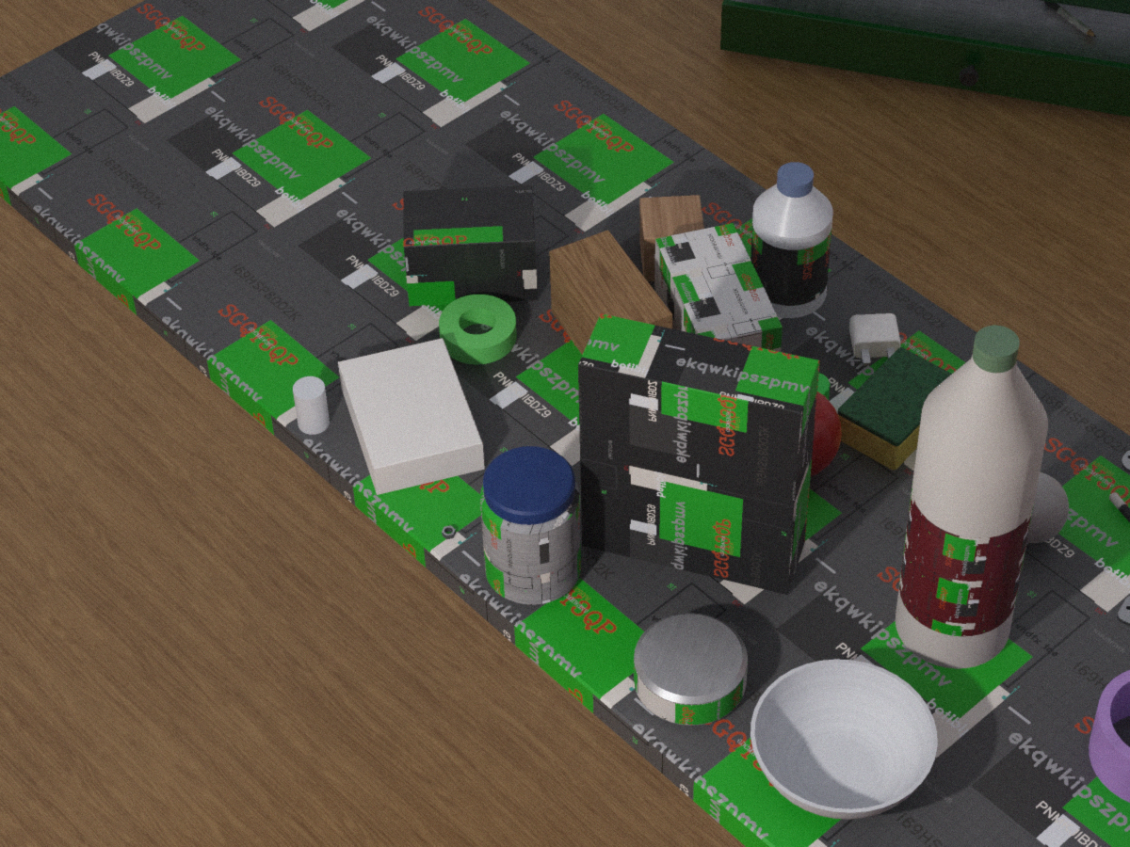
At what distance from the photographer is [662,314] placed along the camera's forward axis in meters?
2.015

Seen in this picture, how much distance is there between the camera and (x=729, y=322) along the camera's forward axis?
6.568ft

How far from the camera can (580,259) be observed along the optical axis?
6.763ft

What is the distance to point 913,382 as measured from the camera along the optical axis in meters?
2.008

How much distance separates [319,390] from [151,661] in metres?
0.960

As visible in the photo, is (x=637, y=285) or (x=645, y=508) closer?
(x=645, y=508)

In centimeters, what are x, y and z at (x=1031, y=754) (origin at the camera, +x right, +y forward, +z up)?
(34.4, 180.1, -24.4)

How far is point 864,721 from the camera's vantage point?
5.946ft

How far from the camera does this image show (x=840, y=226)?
10.987ft

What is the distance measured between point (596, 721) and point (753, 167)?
97.2 cm

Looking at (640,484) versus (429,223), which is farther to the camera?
(429,223)

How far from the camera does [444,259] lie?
2.090 meters

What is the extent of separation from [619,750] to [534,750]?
0.316 ft

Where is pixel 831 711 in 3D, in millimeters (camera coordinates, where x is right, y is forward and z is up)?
(198, 1816, -214)

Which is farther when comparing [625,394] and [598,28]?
[598,28]

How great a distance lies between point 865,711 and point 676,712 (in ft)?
0.461

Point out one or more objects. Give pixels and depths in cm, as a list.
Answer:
- box [715, 288]: 202.9 cm

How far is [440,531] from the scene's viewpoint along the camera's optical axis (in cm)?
195.7
